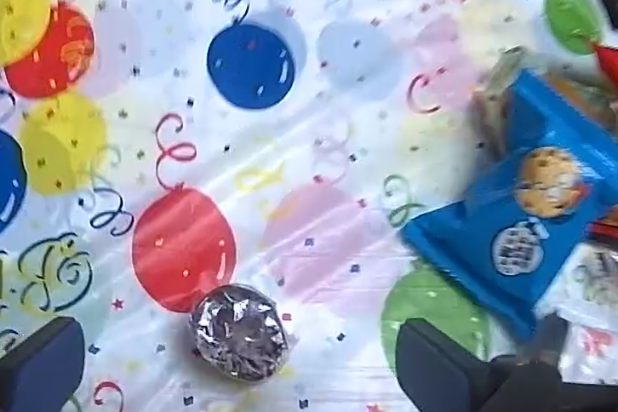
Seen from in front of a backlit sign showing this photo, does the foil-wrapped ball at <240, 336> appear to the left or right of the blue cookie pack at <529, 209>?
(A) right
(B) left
B
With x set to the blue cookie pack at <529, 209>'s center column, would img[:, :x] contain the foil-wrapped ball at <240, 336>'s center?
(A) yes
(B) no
A
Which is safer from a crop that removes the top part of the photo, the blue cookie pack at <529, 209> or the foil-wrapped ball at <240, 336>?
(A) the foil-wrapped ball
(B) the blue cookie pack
A
